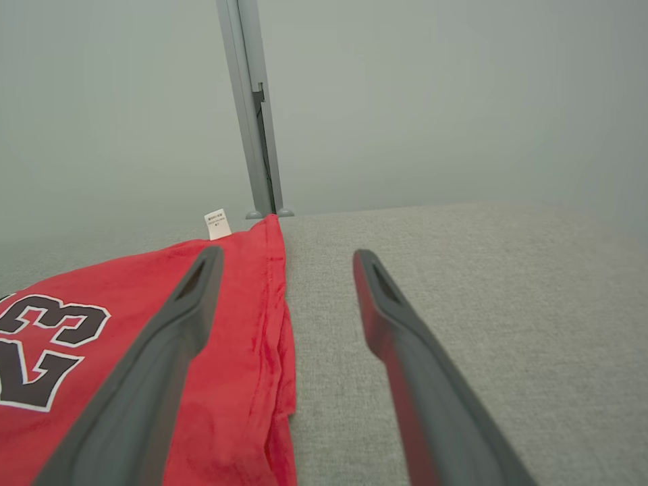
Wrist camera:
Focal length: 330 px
distance from camera to the hem located at (272, 326)? A rough figure will do.
~23 cm
distance from camera to the spot at (541, 460)? A rough figure will do.
~16 cm
distance from camera to the spot at (25, 29)? A rough figure will do.
~52 cm
distance from camera to the spot at (82, 164)? A rough figure will do.
~65 cm
distance from camera to the spot at (126, 199)? A rough figure will do.
~69 cm
distance from camera to the spot at (104, 179)? A rough figure will do.
~67 cm
